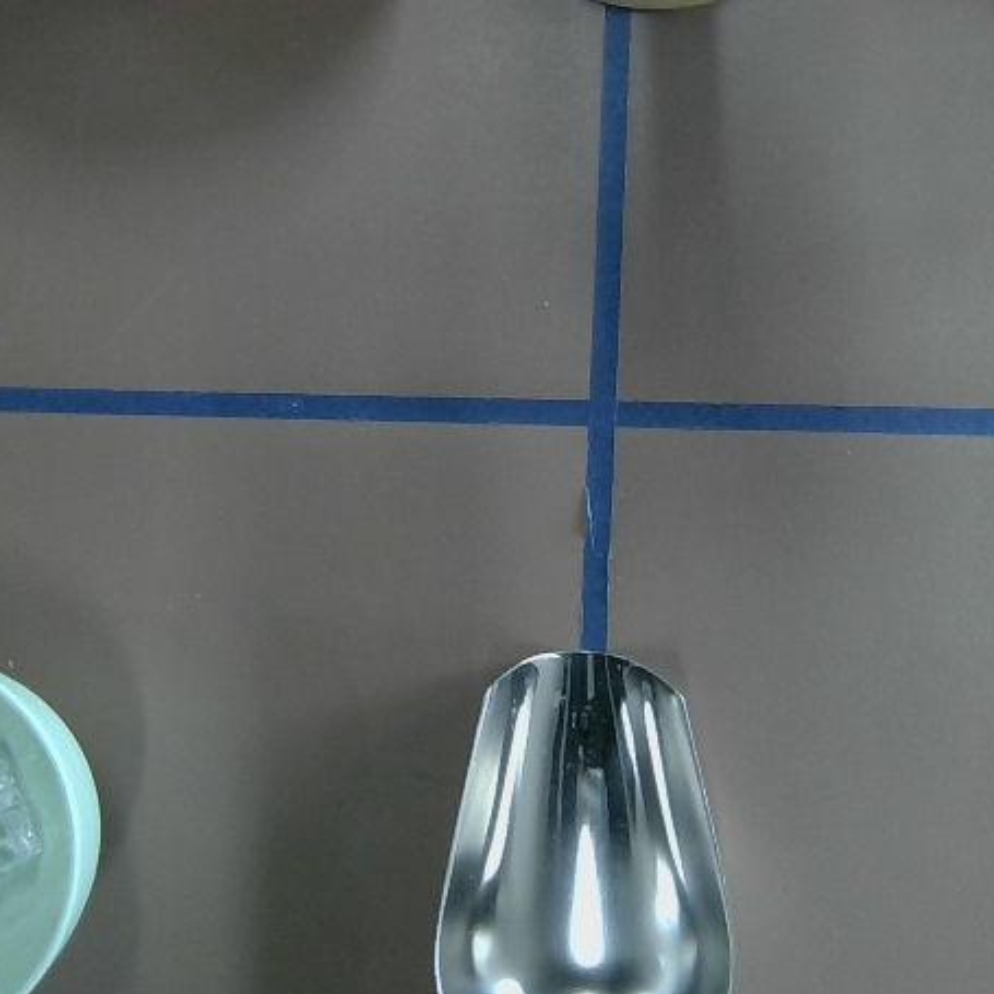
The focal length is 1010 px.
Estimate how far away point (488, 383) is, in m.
0.39
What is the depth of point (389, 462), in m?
0.39
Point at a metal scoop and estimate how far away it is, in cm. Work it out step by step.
Pixel: (582, 938)
Opposite edges: (453, 850), (715, 850)
Size in pixels = 715 - 453 = 262 px
Physical size ≈ 9.1 cm
Depth = focal length × physical size / size in pixels = 1010 × 9.1 / 262 = 35.1 cm
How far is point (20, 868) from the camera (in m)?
0.39
